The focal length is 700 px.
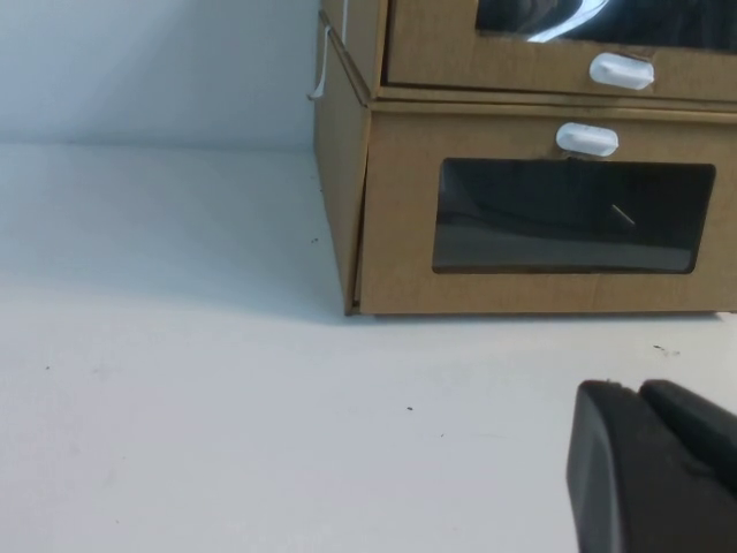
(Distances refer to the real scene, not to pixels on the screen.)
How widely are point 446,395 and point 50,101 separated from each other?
551 mm

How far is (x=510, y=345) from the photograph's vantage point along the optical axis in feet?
1.489

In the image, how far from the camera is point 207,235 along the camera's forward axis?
0.572 meters

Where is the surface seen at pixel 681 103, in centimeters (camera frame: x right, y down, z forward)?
(18.8, -11.0, 42.9)

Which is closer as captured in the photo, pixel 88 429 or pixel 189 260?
pixel 88 429

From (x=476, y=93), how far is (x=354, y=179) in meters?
0.090

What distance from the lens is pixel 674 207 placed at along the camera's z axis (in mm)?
465

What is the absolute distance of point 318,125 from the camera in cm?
70.6

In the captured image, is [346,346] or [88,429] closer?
[88,429]

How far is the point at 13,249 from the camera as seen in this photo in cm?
53.4

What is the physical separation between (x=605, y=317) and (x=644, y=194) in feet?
0.293

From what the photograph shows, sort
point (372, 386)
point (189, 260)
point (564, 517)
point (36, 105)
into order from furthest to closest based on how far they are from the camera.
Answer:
point (36, 105)
point (189, 260)
point (372, 386)
point (564, 517)

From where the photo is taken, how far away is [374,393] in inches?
15.87

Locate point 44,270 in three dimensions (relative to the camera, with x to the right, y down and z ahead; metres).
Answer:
(-0.236, -0.010, 0.510)

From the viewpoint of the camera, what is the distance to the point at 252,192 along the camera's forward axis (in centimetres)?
65.7

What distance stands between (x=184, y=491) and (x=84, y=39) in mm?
537

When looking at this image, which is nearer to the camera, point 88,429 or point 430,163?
point 88,429

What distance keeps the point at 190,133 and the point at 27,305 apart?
33.9 centimetres

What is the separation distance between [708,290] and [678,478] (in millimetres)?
452

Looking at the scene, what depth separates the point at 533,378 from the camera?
0.424 metres

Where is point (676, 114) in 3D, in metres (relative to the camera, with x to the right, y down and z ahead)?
(0.185, -0.103, 0.429)

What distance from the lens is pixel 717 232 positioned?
0.473m

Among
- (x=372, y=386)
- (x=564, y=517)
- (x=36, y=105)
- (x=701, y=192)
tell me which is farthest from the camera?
(x=36, y=105)
